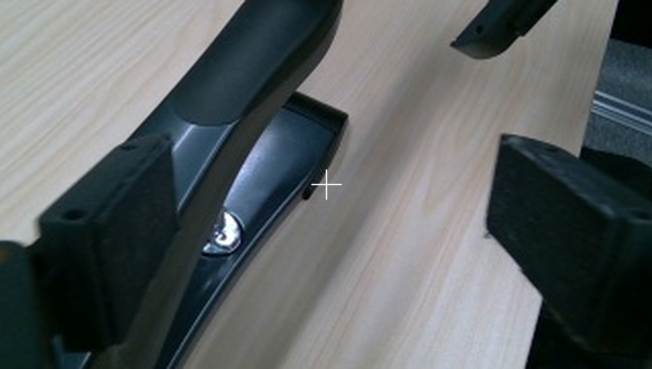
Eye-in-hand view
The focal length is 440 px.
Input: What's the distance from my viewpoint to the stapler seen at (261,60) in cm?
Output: 15.5 cm
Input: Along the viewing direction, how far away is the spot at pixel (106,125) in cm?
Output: 25.2 cm
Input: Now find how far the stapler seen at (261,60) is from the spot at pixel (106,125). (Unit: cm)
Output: 14.4 cm
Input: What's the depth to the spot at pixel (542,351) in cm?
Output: 21.2 cm
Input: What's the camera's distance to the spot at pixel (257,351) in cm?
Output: 19.4 cm
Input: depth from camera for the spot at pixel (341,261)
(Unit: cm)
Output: 21.9 cm
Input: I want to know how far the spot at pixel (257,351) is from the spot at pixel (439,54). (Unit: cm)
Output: 22.6 cm
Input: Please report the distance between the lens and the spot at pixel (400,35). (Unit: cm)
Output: 31.5 cm
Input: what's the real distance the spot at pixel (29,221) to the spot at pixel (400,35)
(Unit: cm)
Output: 25.8 cm
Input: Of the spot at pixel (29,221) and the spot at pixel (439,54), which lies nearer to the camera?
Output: the spot at pixel (29,221)
